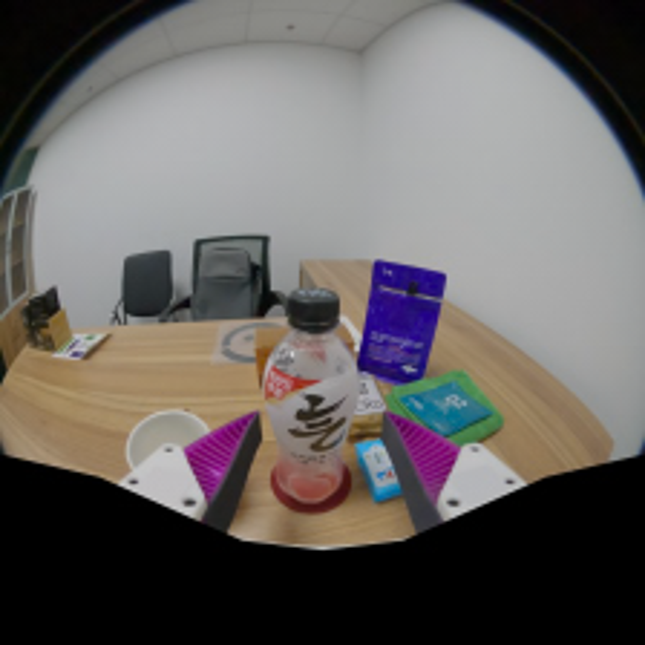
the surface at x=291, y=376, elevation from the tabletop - 16.9cm
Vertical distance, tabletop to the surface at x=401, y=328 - 9.4cm
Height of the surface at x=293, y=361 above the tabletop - 17.6cm
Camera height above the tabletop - 26.0cm
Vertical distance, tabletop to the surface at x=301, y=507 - 0.0cm
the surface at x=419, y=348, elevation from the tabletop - 6.8cm
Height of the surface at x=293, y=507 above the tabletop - 0.0cm
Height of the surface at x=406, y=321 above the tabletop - 10.7cm
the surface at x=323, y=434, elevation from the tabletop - 13.0cm
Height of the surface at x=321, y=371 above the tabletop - 17.3cm
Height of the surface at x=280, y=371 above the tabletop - 16.9cm
